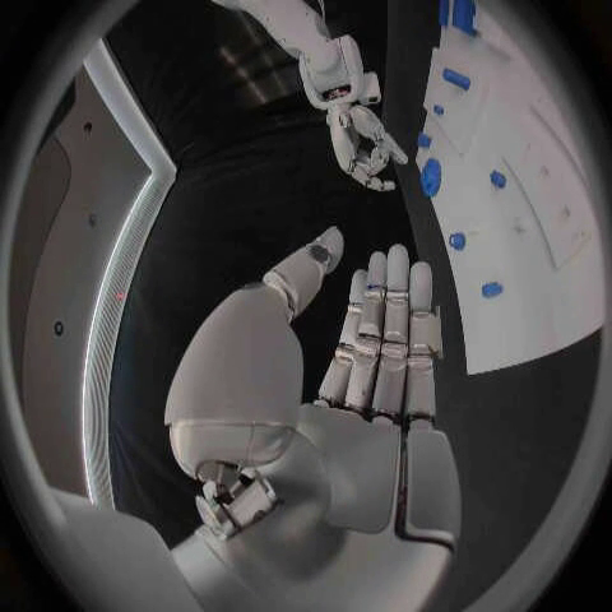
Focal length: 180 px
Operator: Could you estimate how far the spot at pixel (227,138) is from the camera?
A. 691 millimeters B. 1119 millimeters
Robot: B. 1119 millimeters
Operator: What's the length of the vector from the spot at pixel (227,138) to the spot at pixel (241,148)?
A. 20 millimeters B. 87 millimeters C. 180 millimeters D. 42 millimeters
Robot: C. 180 millimeters
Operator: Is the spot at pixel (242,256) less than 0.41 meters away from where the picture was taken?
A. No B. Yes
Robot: A. No
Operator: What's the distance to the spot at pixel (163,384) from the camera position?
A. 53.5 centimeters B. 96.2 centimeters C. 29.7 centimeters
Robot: A. 53.5 centimeters
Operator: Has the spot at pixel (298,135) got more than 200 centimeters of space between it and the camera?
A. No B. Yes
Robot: A. No
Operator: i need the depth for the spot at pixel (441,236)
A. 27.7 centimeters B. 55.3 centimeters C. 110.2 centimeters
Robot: A. 27.7 centimeters
